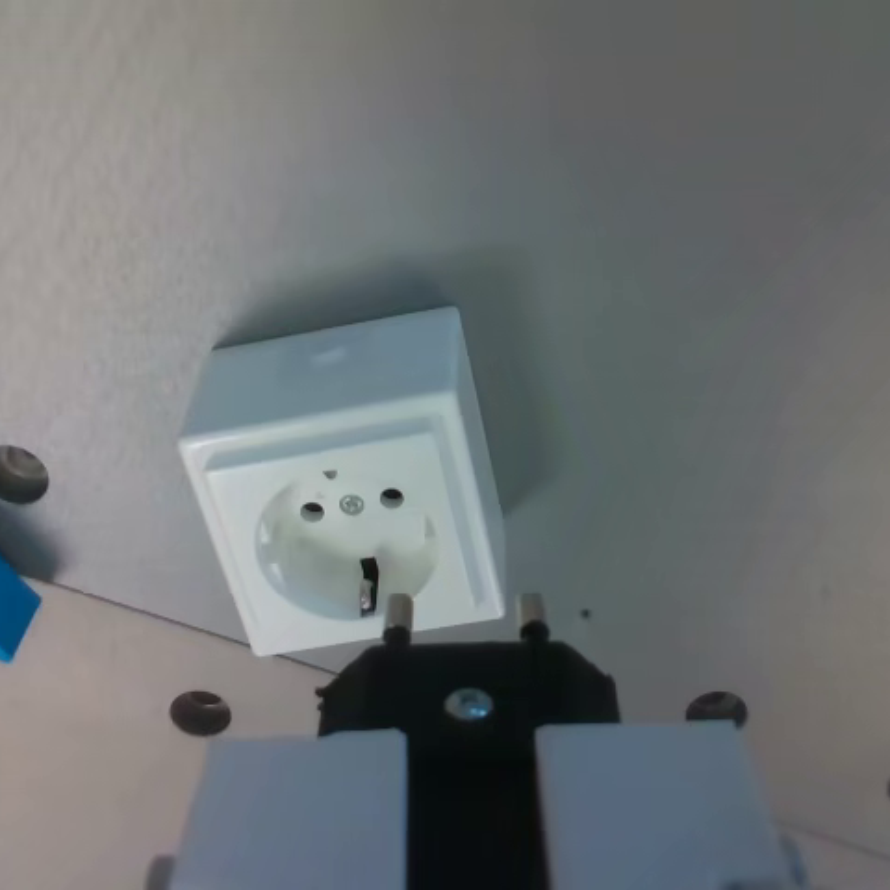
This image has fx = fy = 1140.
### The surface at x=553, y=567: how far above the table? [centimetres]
Approx. 0.0 cm

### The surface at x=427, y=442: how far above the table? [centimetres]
Approx. 4.6 cm

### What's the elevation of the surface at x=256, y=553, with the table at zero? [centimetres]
Approx. 4.7 cm

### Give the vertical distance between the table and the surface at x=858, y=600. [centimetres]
Approx. 0.0 cm

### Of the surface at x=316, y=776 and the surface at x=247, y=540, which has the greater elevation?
The surface at x=316, y=776

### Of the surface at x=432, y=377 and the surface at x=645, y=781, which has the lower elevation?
The surface at x=432, y=377

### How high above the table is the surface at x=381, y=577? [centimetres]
Approx. 3.5 cm

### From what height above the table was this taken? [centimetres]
Approx. 25.2 cm

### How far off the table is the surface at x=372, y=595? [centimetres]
Approx. 4.3 cm

